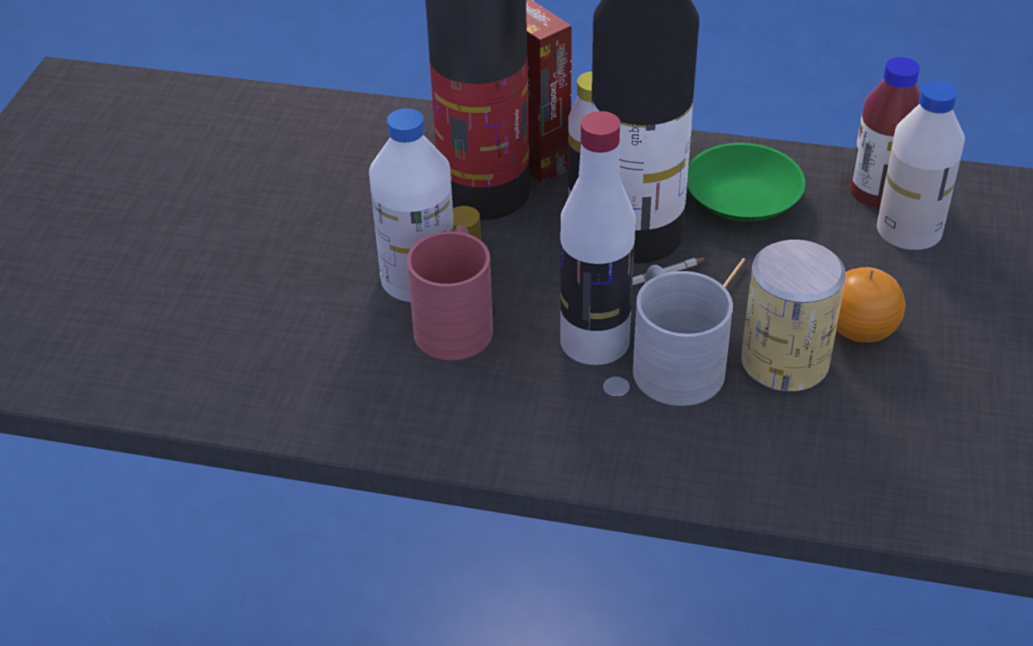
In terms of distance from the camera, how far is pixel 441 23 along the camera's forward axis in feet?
4.148

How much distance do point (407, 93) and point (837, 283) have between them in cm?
155.4

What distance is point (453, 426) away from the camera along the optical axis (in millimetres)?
1211

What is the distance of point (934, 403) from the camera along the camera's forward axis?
1.220 meters

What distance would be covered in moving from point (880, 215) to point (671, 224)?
199mm

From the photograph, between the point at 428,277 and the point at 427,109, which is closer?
the point at 428,277

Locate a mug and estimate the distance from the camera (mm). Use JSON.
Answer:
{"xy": [450, 307], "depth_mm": 1224}

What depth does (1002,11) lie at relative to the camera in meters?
2.762

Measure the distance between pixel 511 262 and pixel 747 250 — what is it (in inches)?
8.60

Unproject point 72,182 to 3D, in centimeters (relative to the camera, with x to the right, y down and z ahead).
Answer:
(-43.7, -13.8, 145.4)

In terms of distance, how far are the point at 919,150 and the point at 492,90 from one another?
376 mm

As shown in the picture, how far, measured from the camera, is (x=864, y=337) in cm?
124.6

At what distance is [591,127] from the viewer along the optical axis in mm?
1117

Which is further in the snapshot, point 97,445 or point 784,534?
point 97,445

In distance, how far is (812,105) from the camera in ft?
8.396

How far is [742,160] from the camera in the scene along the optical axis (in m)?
1.437

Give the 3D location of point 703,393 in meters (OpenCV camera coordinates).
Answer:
(0.154, 0.058, 1.219)

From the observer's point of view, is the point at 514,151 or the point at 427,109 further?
the point at 427,109
